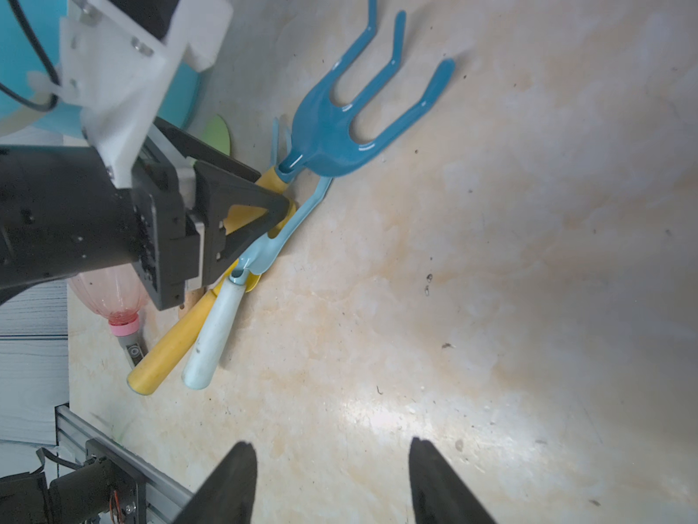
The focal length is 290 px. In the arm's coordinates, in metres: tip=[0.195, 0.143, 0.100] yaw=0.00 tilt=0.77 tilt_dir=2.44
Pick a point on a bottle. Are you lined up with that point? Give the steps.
Bottle: at (110, 290)
Spot straight below the gripper: (427, 375)
Offset right in the picture: about -0.317 m
Offset up in the picture: about 0.037 m
Picture right, in the arm's axes = (cos(yaw), sin(yaw)) = (cos(0.00), sin(0.00)) = (1.000, 0.000)
Picture up, in the arm's axes = (-sin(yaw), cos(yaw)) = (0.000, 1.000)
Move = offset right * picture right + offset up * picture up = -0.317 * (1.000, 0.000) + 0.037 * (0.000, 1.000) = (-0.317, 0.037) m
New position = tip + move = (0.195, 0.143) + (-0.317, 0.037) = (-0.122, 0.180) m
Length of the move = sqrt((-0.317)^2 + 0.037^2) = 0.319 m
Lined up (within 0.02 m)? 0.319 >= 0.02, so no
